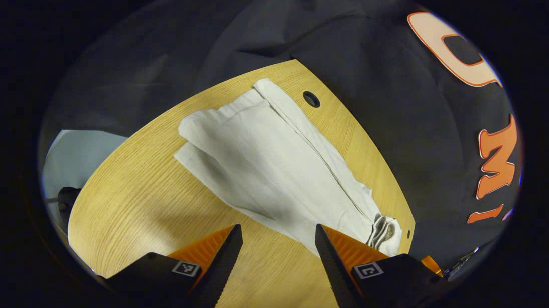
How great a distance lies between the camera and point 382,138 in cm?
46.7

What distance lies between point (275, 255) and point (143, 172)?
21.5cm

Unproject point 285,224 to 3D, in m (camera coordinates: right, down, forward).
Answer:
(0.015, 0.112, 0.206)

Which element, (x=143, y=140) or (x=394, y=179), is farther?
(x=394, y=179)

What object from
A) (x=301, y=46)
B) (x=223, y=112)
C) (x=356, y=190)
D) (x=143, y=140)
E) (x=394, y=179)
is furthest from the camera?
(x=394, y=179)

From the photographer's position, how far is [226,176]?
0.627ft

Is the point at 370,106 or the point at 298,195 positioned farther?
the point at 370,106

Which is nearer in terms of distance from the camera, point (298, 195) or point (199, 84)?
point (298, 195)

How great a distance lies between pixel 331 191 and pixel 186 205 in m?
0.23

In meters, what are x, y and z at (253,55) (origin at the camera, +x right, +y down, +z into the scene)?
(-0.070, -0.351, 0.413)

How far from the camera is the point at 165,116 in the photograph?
0.18m

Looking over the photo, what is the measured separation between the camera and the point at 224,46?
0.35 m

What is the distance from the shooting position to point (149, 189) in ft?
0.47

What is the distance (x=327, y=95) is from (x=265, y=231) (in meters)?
0.44

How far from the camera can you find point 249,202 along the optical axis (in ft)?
0.64

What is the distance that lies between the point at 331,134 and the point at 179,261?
1.240 feet

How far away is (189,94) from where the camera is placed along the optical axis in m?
0.47

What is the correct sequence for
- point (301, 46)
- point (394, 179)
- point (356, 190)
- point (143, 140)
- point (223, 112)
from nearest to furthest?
1. point (143, 140)
2. point (223, 112)
3. point (356, 190)
4. point (301, 46)
5. point (394, 179)

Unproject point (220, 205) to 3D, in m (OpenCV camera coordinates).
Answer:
(-0.068, 0.071, 0.182)

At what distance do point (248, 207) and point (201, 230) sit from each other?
0.225 feet

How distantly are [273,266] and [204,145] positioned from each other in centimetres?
21.1

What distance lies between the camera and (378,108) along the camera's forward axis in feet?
1.34

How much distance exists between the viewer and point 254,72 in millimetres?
311
